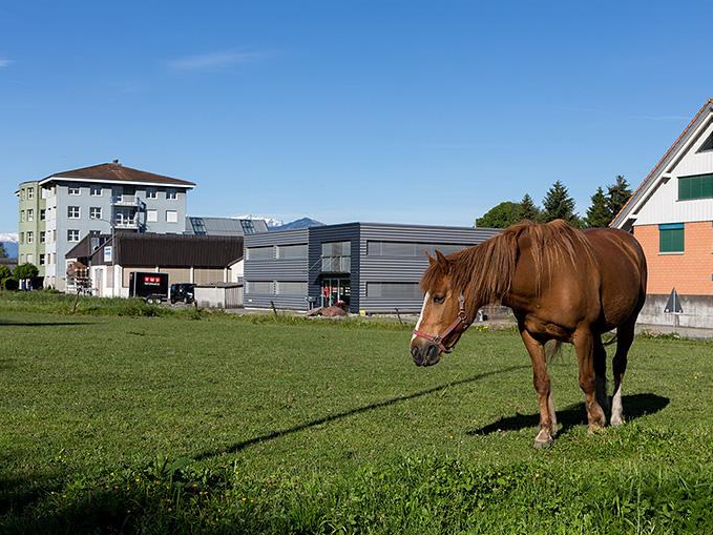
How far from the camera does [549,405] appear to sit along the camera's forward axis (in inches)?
277

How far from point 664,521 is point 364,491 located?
186cm

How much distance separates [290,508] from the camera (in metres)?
4.52

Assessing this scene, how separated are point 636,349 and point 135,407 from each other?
52.9 ft

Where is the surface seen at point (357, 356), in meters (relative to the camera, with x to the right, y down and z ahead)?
(0.03, 2.23, 18.33)

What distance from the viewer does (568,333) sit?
687 cm

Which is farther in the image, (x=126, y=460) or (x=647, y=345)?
(x=647, y=345)

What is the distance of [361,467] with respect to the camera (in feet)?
18.7

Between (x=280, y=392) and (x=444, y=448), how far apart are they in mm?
4882

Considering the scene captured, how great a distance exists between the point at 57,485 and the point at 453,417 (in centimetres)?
512

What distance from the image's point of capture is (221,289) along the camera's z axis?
68.4m

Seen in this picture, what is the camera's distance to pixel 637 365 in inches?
640

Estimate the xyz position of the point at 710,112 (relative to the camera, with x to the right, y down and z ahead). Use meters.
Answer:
(19.21, -8.38, 39.32)

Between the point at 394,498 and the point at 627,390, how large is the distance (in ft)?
25.9

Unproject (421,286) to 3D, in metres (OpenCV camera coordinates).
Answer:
(0.60, 0.18, 6.79)

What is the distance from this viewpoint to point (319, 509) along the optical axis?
449 centimetres

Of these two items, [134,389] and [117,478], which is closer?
[117,478]

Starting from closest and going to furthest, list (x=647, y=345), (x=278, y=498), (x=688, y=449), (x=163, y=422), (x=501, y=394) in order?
(x=278, y=498), (x=688, y=449), (x=163, y=422), (x=501, y=394), (x=647, y=345)

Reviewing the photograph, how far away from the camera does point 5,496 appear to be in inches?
204

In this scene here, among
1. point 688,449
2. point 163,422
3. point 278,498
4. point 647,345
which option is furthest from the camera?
point 647,345

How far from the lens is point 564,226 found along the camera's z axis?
7161 mm

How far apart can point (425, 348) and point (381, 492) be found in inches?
73.9

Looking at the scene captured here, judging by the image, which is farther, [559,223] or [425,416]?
[425,416]
